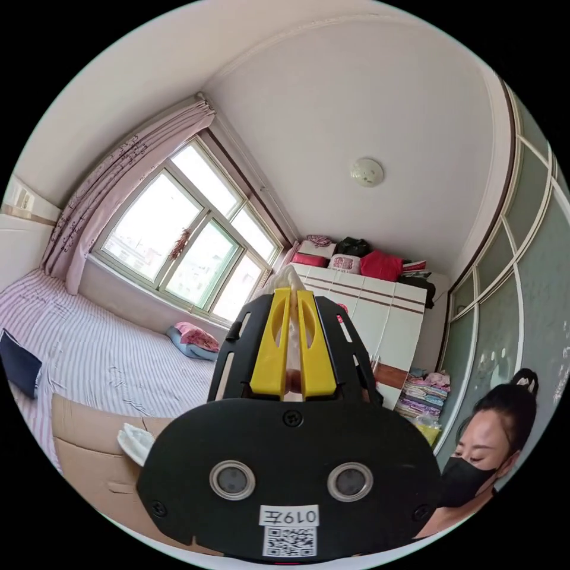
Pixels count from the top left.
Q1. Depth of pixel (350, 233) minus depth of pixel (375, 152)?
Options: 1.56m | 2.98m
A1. 1.56m

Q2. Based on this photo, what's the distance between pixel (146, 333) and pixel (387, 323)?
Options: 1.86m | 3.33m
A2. 3.33m

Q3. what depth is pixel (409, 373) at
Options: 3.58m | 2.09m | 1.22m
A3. 2.09m

